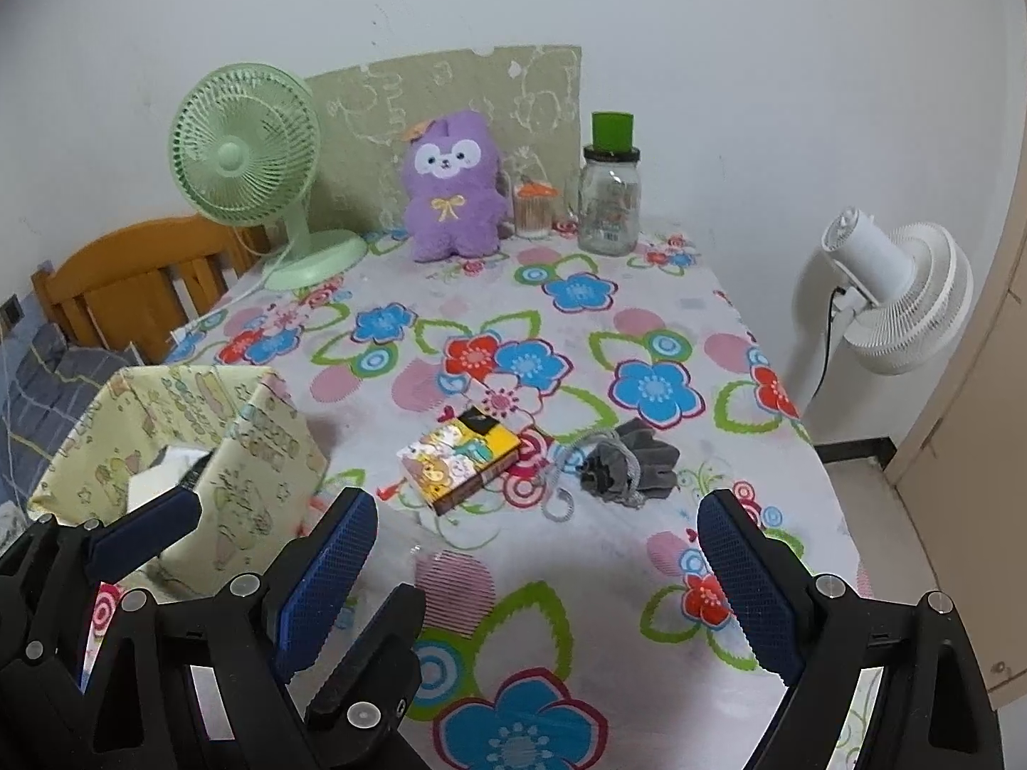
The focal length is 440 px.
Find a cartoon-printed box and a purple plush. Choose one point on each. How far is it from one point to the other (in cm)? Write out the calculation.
Cartoon-printed box: pixel (462, 457), depth ≈ 28.0 cm
Purple plush: pixel (458, 183), depth ≈ 52.5 cm
Difference across the image ≈ 30.6 cm
Depth difference = 52.5 - 28.0 = 24.5 cm
Distance = √(difference across the image² + depth difference²) = √(30.6² + 24.5²) = 39.2 cm
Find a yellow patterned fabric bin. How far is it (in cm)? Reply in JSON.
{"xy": [255, 450], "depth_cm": 21.4}
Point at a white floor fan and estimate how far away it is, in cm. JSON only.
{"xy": [889, 286], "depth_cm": 51.6}
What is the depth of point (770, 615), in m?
0.068
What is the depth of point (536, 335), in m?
0.423
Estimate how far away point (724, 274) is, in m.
0.731
